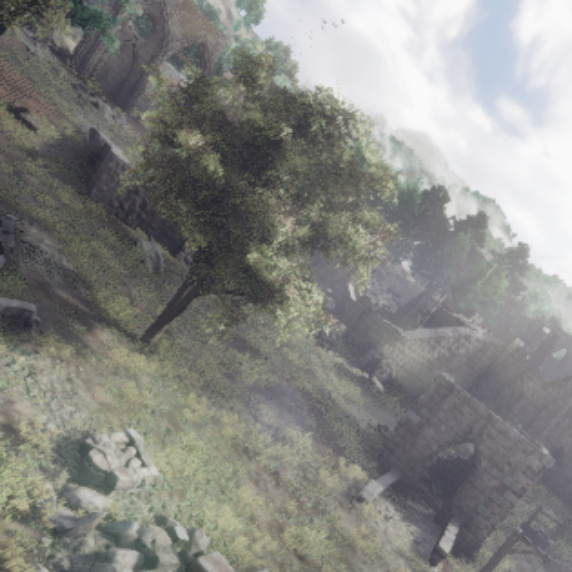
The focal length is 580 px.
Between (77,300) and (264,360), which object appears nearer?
(77,300)

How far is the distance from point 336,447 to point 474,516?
7164mm

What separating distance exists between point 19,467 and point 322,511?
9532 mm

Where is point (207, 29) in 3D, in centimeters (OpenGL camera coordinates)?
(-580, 1989, -5171)

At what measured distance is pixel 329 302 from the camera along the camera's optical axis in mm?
41321

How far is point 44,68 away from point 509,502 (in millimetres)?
36360

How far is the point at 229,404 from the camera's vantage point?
66.6ft

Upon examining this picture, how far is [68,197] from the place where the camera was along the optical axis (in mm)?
26068

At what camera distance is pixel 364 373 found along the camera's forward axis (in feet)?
123

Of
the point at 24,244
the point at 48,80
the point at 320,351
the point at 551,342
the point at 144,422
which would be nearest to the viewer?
the point at 144,422

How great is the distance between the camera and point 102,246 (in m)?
24.5

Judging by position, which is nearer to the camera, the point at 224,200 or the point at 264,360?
the point at 224,200

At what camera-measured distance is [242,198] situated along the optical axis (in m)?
15.9

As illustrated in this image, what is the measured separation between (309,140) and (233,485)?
10.0 metres

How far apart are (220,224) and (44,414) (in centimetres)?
650

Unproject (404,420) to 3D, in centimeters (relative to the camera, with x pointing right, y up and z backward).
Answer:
(526, -599, -2465)

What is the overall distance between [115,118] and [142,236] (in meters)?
17.0

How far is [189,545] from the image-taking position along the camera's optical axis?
12.3m

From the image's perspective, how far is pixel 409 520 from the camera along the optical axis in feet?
70.1

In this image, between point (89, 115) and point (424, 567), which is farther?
point (89, 115)

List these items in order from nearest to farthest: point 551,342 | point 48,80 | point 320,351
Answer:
1. point 320,351
2. point 48,80
3. point 551,342

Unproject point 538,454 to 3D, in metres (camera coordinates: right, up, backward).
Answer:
(10.53, -7.01, -22.37)

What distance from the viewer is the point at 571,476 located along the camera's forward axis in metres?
39.3
